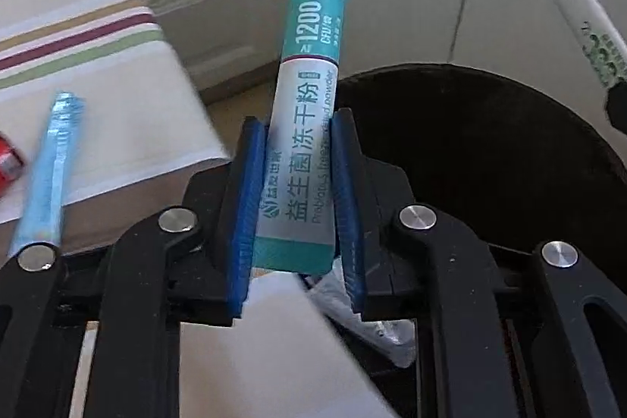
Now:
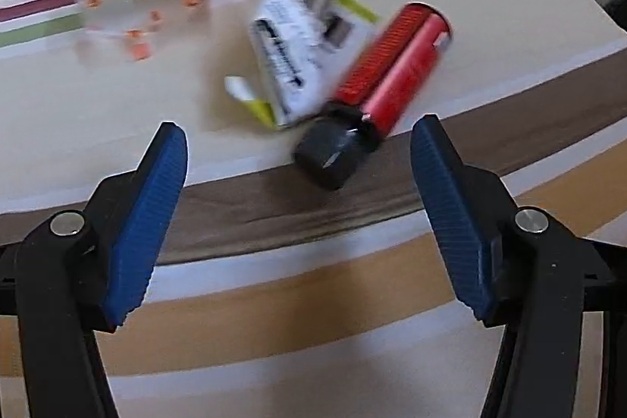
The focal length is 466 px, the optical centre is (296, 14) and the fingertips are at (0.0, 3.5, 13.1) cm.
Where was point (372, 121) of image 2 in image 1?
out of view
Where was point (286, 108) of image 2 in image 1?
out of view
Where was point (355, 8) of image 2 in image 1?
out of view
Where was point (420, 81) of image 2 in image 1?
[0, 188]
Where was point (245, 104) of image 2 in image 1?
out of view
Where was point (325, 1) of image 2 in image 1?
out of view
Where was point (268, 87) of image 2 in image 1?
out of view
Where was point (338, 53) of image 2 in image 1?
out of view
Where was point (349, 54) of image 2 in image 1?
out of view
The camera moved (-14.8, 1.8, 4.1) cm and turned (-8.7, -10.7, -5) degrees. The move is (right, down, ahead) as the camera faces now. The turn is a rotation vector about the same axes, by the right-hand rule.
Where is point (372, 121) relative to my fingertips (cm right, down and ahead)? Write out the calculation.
In image 1: out of view, so can't triangulate
Depth ≈ 13.5 cm
Right of the camera = (x − centre x) × depth ÷ focal length = (372 − 296) × 13.5 ÷ 466 = 2.2 cm
Down from the camera = (y − centre y) × depth ÷ focal length = (121 − 14) × 13.5 ÷ 466 = 3.1 cm
Offset = (right, down, depth) − fingertips = (2.2, 3.1, 13.5) − (0.0, 3.5, 13.1) = (2.2, -0.4, 0.4) cm
Is that point where the fingertips would close? maybe
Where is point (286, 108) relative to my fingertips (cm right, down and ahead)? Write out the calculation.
In image 1: out of view, so can't triangulate
Depth ≈ 15.0 cm
Right of the camera = (x − centre x) × depth ÷ focal length = (286 − 296) × 15.0 ÷ 466 = -0.3 cm
Down from the camera = (y − centre y) × depth ÷ focal length = (108 − 14) × 15.0 ÷ 466 = 3.0 cm
Offset = (right, down, depth) − fingertips = (-0.3, 3.0, 15.0) − (0.0, 3.5, 13.1) = (-0.3, -0.5, 1.9) cm
Is that point where the fingertips would close? no
